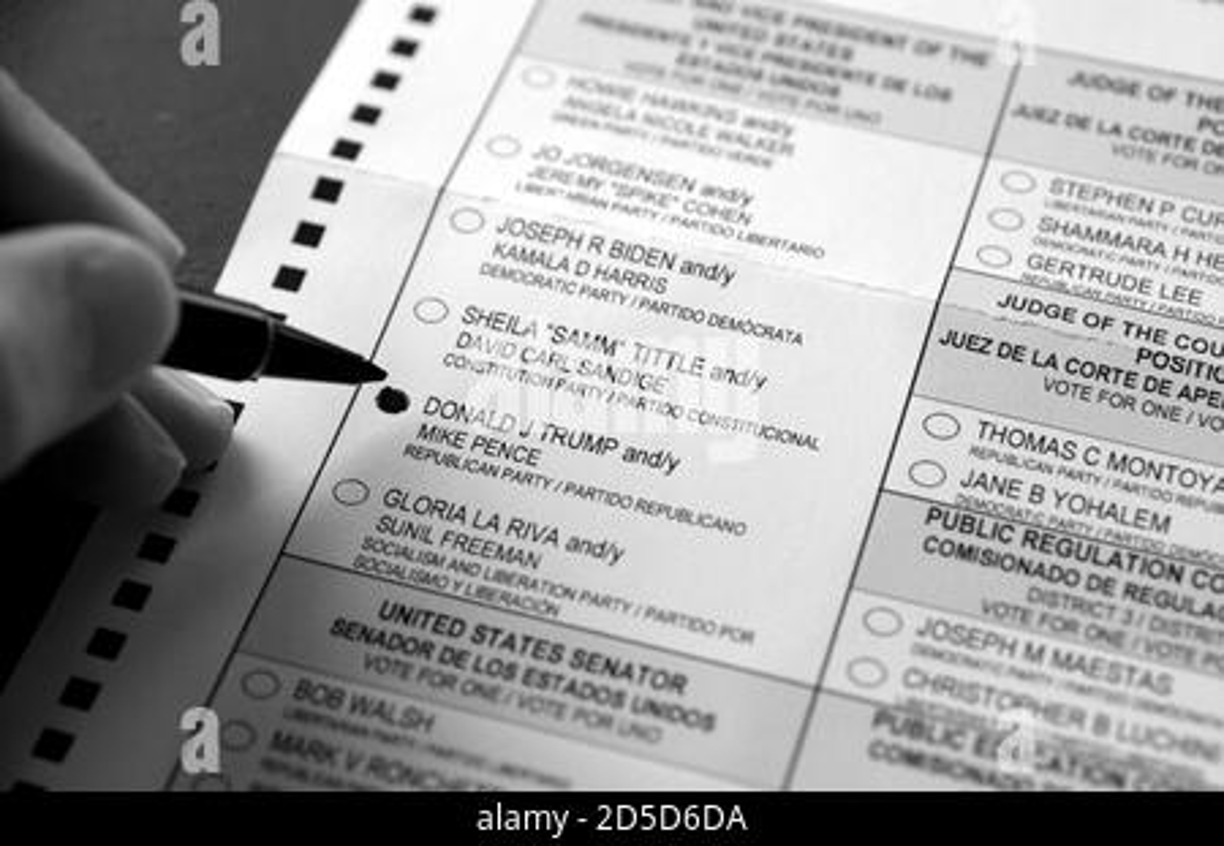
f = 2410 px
Query: What's the pen at (257, 344)'s width?
Result: 0.4in.
Query: Camera-to-pen at (257, 344) range?
A) 13.2in
B) 23.9in
Result: A
